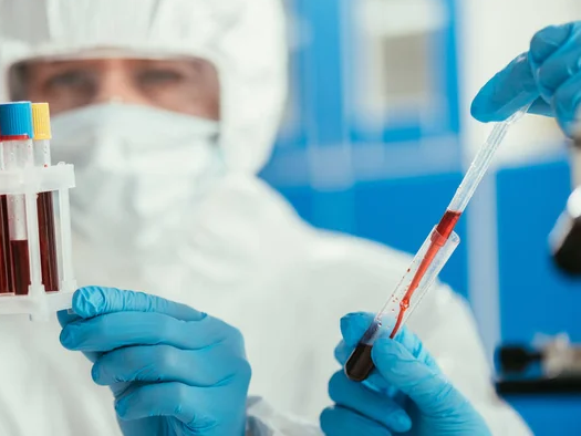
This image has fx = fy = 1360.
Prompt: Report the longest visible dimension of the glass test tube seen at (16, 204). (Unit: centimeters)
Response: 10.7 cm

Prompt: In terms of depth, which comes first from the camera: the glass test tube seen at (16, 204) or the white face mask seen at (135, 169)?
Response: the glass test tube

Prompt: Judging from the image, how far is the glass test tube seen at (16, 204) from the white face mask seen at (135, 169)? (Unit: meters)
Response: 0.317 m

